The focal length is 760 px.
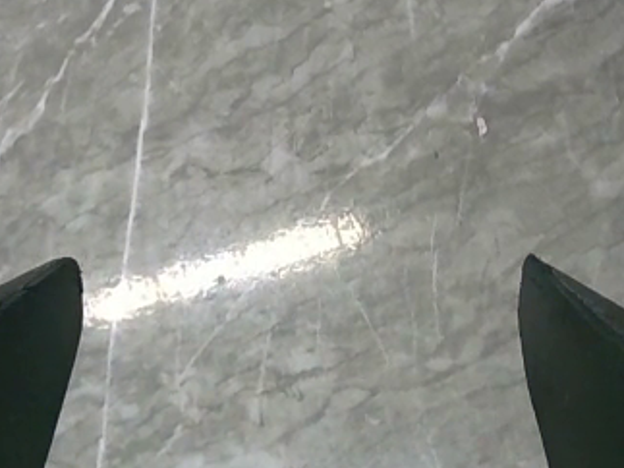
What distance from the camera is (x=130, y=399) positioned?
0.348 m

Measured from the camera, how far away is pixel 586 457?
11.3 cm

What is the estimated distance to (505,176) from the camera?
29.9cm

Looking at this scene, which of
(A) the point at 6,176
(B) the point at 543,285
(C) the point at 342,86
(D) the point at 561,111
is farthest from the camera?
(A) the point at 6,176

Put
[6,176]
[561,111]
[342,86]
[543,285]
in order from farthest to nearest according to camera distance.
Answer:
[6,176] > [342,86] > [561,111] > [543,285]

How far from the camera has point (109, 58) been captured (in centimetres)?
36.0

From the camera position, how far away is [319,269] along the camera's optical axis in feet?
1.057

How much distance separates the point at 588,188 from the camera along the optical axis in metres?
0.289

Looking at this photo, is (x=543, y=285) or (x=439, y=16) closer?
(x=543, y=285)

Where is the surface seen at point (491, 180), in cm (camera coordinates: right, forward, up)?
(7.1, 30.1, 2.1)

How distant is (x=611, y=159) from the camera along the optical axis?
0.940ft

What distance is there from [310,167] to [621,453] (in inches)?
9.32

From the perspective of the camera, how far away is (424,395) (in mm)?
306

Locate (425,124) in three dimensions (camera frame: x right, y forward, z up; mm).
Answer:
(47, 310, 45)

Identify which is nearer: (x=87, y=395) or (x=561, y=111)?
(x=561, y=111)

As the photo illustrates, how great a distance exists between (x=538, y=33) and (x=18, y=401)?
9.67 inches

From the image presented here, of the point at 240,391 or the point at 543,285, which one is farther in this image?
the point at 240,391

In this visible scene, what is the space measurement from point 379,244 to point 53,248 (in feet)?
0.523

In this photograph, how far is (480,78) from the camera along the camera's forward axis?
30.4 centimetres

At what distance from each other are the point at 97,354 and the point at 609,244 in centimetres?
22.7

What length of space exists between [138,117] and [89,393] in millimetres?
129

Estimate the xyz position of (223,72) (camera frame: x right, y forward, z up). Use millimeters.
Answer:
(-40, 340, 73)

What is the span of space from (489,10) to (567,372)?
0.217m
